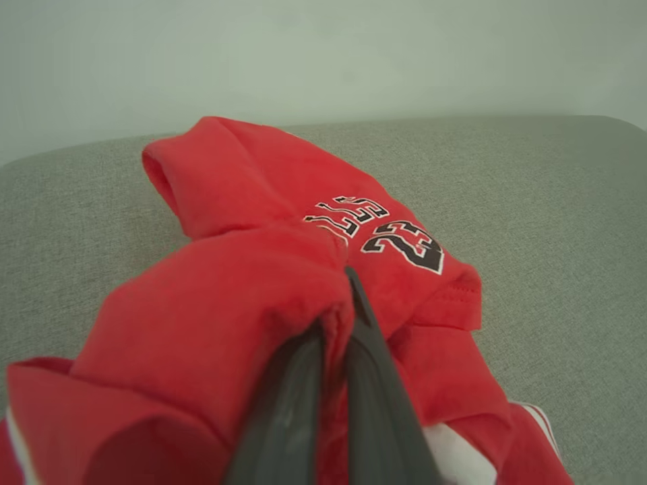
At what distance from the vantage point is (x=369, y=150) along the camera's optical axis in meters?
0.299

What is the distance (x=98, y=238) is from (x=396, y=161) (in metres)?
0.236

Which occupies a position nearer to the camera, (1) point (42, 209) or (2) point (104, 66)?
(1) point (42, 209)

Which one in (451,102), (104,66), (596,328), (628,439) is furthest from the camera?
(451,102)

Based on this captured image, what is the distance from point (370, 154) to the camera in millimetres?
296

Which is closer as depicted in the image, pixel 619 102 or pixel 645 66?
pixel 645 66

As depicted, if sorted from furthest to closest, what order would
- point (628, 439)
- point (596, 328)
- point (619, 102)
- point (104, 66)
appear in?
point (619, 102), point (104, 66), point (596, 328), point (628, 439)

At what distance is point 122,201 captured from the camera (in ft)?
0.785

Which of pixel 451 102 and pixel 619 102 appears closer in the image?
pixel 451 102

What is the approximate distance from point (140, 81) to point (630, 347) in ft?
1.598

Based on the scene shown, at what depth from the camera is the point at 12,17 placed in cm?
24.8

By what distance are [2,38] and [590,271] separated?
521mm

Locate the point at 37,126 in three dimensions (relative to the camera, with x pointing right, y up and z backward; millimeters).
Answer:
(-270, 110, -318)

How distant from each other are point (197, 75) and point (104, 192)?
0.163 metres

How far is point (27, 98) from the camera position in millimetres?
299

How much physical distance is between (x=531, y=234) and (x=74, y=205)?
0.358 meters

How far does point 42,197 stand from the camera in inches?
9.11

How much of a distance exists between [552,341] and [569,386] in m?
0.030

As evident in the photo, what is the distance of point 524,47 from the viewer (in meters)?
0.398

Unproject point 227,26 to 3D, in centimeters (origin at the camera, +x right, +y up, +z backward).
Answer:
(-8.9, 20.0, -30.5)

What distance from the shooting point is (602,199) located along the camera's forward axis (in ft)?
1.116

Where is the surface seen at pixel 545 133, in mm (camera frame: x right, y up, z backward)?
(286, 140, -397)

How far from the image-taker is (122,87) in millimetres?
320
